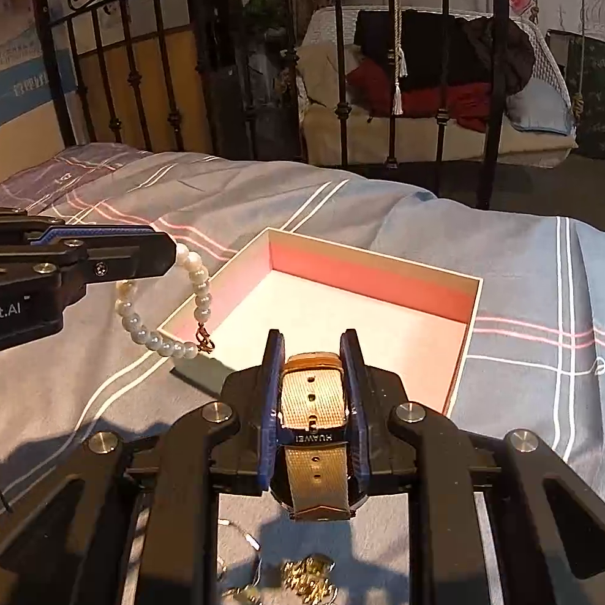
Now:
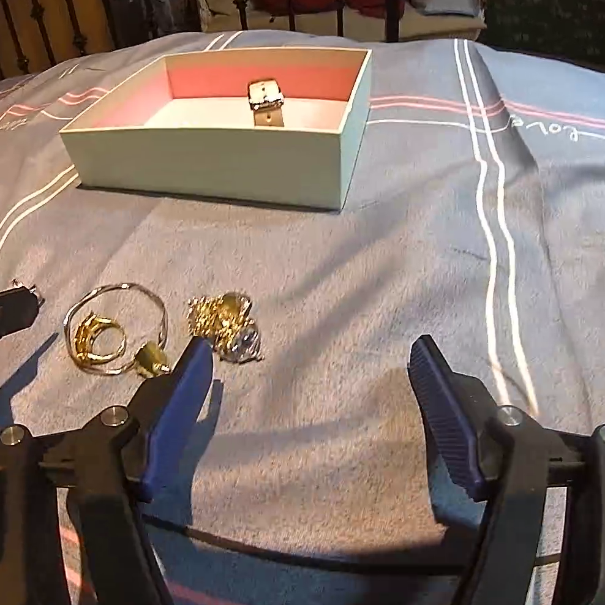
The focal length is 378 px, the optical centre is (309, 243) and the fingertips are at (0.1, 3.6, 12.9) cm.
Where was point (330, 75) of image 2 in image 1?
[439, 295]
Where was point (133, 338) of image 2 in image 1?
[230, 570]
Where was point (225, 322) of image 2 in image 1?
[312, 584]
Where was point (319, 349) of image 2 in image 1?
out of view
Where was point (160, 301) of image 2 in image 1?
[255, 545]
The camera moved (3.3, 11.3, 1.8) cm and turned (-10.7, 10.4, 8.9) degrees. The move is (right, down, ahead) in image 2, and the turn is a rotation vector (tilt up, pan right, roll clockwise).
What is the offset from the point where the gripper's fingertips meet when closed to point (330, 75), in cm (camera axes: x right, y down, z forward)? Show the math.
Same point in image 1: (439, 295)
Lens distortion: too large to triangulate
Depth ≈ 29.5 cm
Right of the camera ≈ 1.8 cm
Down from the camera ≈ -14.1 cm
Offset = (right, down, depth) − fingertips = (1.8, -14.1, 29.5) − (0.1, 3.6, 12.9) = (1.7, -17.7, 16.6) cm
If I closed now, would that point be between the fingertips? no
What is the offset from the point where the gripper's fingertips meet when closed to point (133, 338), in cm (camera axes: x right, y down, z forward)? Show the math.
Same point in image 1: (230, 570)
Lens distortion: too large to triangulate
Depth ≈ 15.0 cm
Right of the camera ≈ -7.8 cm
Down from the camera ≈ 4.2 cm
Offset = (right, down, depth) − fingertips = (-7.8, 4.2, 15.0) − (0.1, 3.6, 12.9) = (-7.9, 0.6, 2.1) cm
If I closed now, would that point be between the fingertips? no
